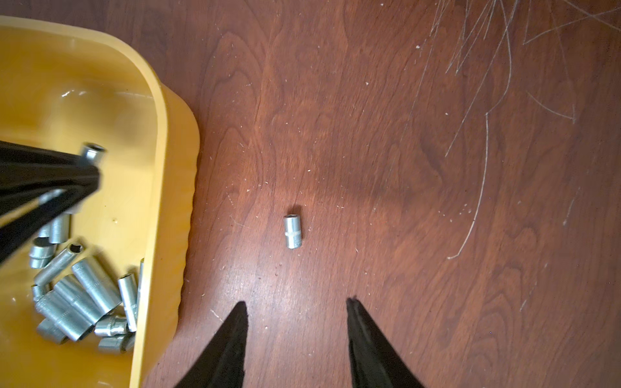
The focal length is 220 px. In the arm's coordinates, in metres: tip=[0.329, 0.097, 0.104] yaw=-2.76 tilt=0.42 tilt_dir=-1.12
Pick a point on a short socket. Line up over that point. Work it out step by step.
Short socket: at (292, 232)
Going straight down, the gripper lands at: (306, 248)
Gap right in the image ≈ -0.011 m
Gap up in the image ≈ 0.015 m
Image right, in the arm's axes = (cos(yaw), sin(yaw)) = (cos(-2.76), sin(-2.76)) = (-0.928, -0.372)
Image up, in the arm's axes = (-sin(yaw), cos(yaw)) = (0.372, -0.928)
Move = gap right * image right + gap up * image up = -0.011 * (-0.928, -0.372) + 0.015 * (0.372, -0.928) = (0.016, -0.010) m
Goal = tip + move = (0.329, 0.097) + (0.016, -0.010) = (0.345, 0.087) m
Distance to move = sqrt(0.016^2 + (-0.010)^2) = 0.019 m
Already lined up (within 0.02 m)? 0.019 < 0.02, so yes
